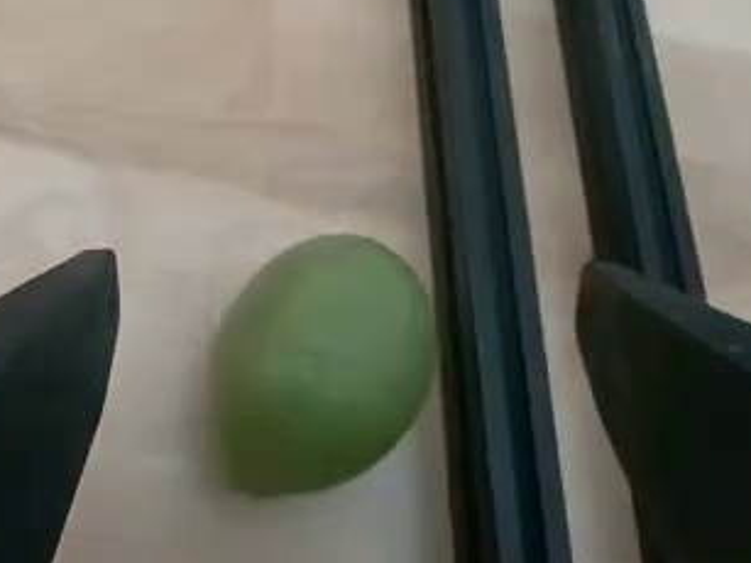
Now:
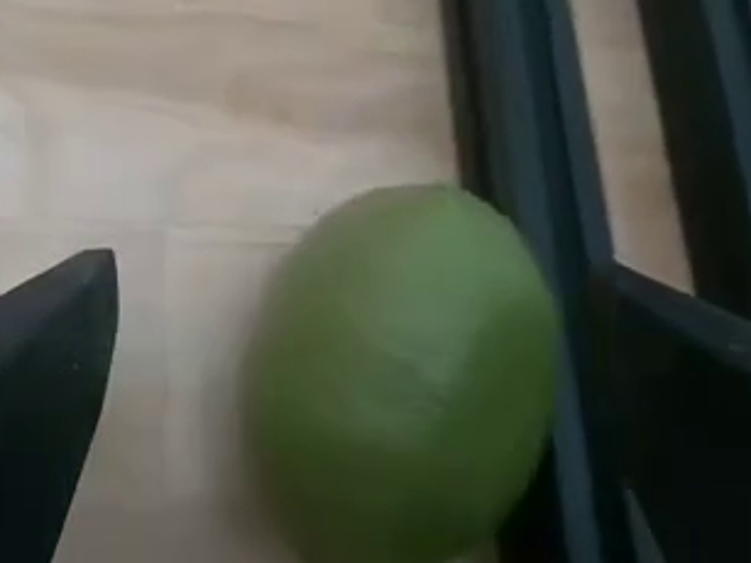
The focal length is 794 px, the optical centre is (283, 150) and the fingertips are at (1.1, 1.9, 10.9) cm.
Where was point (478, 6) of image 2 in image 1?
[447, 121]
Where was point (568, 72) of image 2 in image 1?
[510, 171]
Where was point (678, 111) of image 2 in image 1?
[597, 199]
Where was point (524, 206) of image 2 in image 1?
[473, 266]
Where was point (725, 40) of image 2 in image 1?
[632, 146]
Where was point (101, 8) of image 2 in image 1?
[171, 114]
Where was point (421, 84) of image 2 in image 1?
[405, 176]
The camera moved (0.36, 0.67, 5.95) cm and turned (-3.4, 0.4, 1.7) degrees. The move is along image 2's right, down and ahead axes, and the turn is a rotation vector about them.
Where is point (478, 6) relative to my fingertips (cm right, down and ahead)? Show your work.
Same point in image 1: (447, 121)
Lens distortion: small
With the camera's turn undone = (447, 121) rotated by (3.4, -0.4, -1.7) degrees = (440, 69)
Parallax in y = 69 − 6 = 63 px
Pixels from centre = 69 − 150 = -81 px
Depth = (focal length × move down − pixels from centre × move ahead) / parallax = (794 × 0.67 − (-81) × 5.95) / 63 = (531.98 − (-481.95)) / 63 = 1013.93 / 63 = 16.1 cm
Right of the camera = (x − centre x) × depth / focal length = (478 − 283) × 16.1 / 794 = 4.0 cm
Down from the camera = (y − centre y) × depth / focal length = (6 − 150) × 16.1 / 794 = -2.9 cm
Offset = (right, down, depth) − fingertips = (4.0, -2.9, 16.1) − (1.1, 1.9, 10.9) = (2.9, -4.8, 5.2) cm
Would the fingertips close on that exact spot? no
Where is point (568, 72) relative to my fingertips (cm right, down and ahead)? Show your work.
Same point in image 1: (510, 171)
Lens distortion: small
With the camera's turn undone = (510, 171) rotated by (3.4, -0.4, -1.7) degrees = (504, 117)
Parallax in x = 504 − 568 = -64 px
Pixels from centre = 504 − 283 = 221 px
Depth = (focal length × move right − pixels from centre × move ahead) / parallax = (794 × 0.36 − 221 × 5.95) / (-64) = (285.84 − 1314.95) / (-64) = -1029.11 / (-64) = 16.1 cm
Right of the camera = (x − centre x) × depth / focal length = (568 − 283) × 16.1 / 794 = 5.8 cm
Down from the camera = (y − centre y) × depth / focal length = (72 − 150) × 16.1 / 794 = -1.6 cm
Offset = (right, down, depth) − fingertips = (5.8, -1.6, 16.1) − (1.1, 1.9, 10.9) = (4.7, -3.5, 5.2) cm
Would the fingertips close on that exact spot? no
